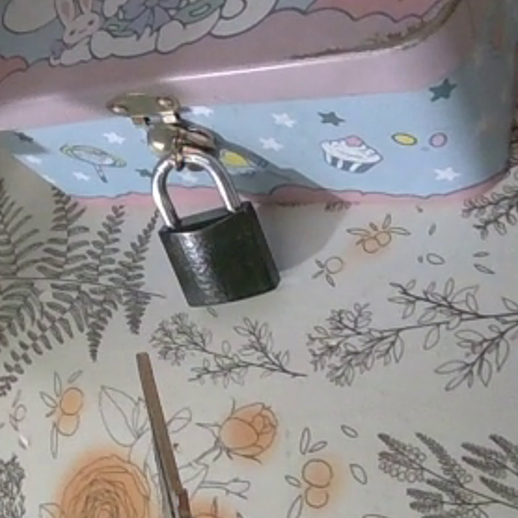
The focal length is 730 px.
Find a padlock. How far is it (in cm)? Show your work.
Location: (217, 250)
Edge pixels: (178, 150), (237, 299)
Span in pixels = sqrt((237 - 178)^2 + (299 - 150)^2) = 160 px
Real span ≈ 4.9 cm
Distance from the camera = focal length * real span / span in pixels = 730 * 4.9 / 160 = 22.4 cm
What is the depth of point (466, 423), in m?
0.189
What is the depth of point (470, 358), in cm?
19.5
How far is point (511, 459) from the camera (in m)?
0.181
